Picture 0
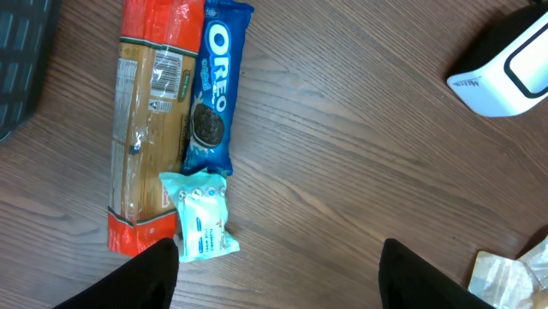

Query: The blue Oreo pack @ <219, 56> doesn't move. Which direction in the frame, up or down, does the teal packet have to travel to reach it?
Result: up
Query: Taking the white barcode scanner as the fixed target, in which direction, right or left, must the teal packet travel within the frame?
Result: right
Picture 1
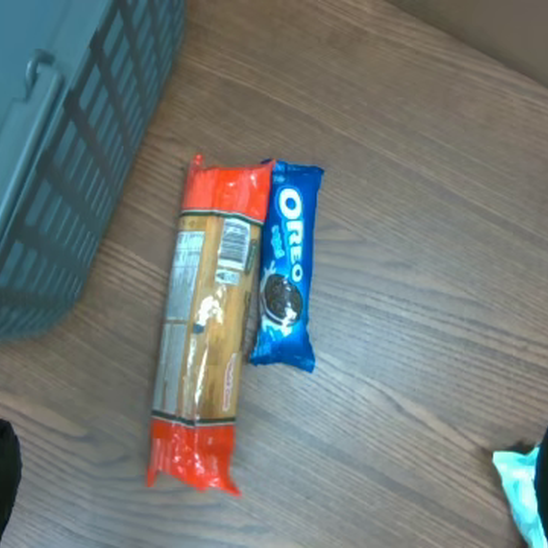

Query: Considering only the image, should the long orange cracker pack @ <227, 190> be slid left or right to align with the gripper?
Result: right
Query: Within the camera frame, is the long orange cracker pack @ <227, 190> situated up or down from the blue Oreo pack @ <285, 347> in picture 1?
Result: up
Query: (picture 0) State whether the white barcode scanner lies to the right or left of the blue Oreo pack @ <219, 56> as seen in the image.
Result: right
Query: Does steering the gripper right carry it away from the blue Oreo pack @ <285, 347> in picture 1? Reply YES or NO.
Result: NO
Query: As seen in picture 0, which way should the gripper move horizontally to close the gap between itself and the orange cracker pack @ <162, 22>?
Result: left
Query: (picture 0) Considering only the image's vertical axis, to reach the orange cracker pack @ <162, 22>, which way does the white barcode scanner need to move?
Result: up
